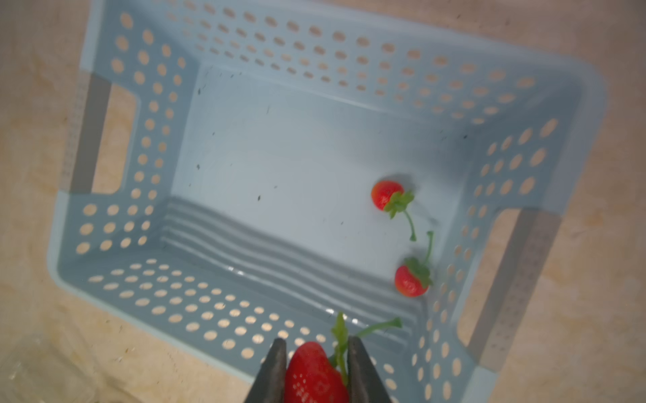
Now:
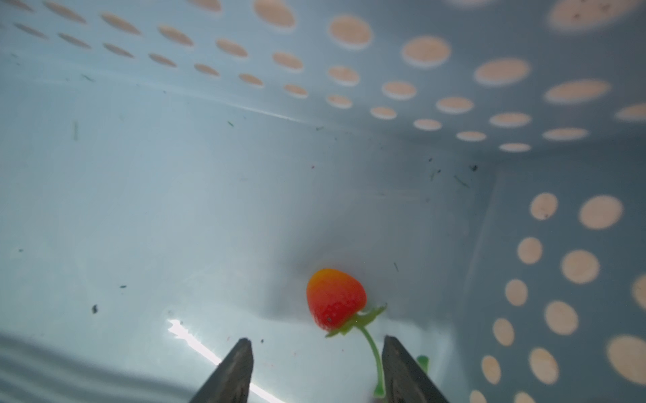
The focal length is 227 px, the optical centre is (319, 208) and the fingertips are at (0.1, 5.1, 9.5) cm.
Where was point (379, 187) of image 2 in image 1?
[416, 142]
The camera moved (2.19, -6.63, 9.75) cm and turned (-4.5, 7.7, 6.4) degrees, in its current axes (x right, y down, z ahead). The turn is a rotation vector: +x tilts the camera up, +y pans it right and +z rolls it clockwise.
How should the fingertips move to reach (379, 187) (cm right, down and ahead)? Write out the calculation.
In image 1: (416, 142)
Lens distortion: small, but non-square pixels can throw off triangulation
Estimated depth ≈ 9.7 cm
Right of the camera = (x − centre x) × depth ÷ focal length = (379 − 319) × 9.7 ÷ 227 = 2.6 cm
Down from the camera = (y − centre y) × depth ÷ focal length = (187 − 208) × 9.7 ÷ 227 = -0.9 cm
Offset = (right, down, depth) − fingertips = (2.6, -0.9, 9.7) − (0.1, 5.1, 9.5) = (2.5, -6.0, 0.2) cm
If I closed now, would that point be between the fingertips? no
